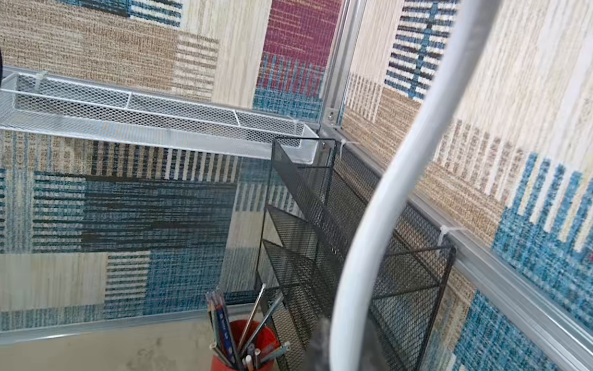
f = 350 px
**Question:** Give me the range from the camera to the spot at pixel (95, 287).
**Answer:** around 0.743 metres

**Question:** Give me the range from the camera to the spot at pixel (65, 355).
**Answer:** around 0.647 metres

**Question:** Give me the range from the camera to the spot at pixel (462, 214).
**Answer:** around 0.413 metres

**Question:** Give me the range from the camera to the spot at pixel (323, 100).
**Answer:** around 0.721 metres

**Question:** Give me the range from the camera to the spot at pixel (31, 314).
**Answer:** around 0.727 metres

**Question:** Give me the range from the camera to the spot at pixel (546, 44).
**Answer:** around 0.304 metres

**Question:** Is the spot at pixel (403, 36) at less than 0.8 metres from the camera? Reply YES or NO.
**Answer:** YES

